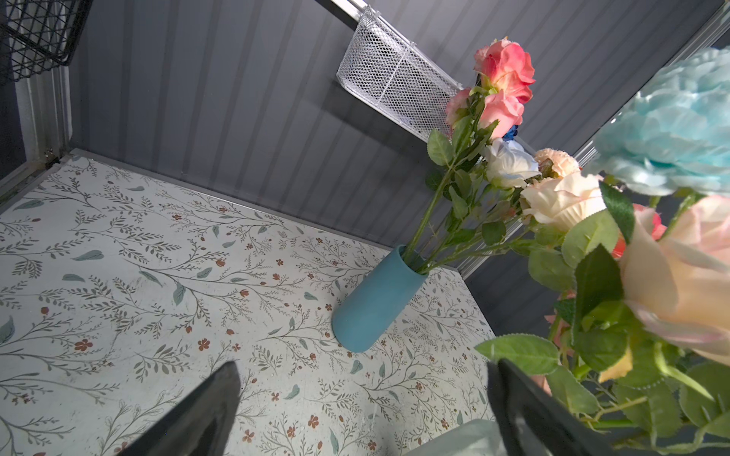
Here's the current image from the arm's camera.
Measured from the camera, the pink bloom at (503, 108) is 32.8 centimetres away.
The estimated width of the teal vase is 8.5 centimetres.
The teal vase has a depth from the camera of 44.1 centimetres.
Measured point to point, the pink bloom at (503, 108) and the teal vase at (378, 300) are 32.2 centimetres apart.
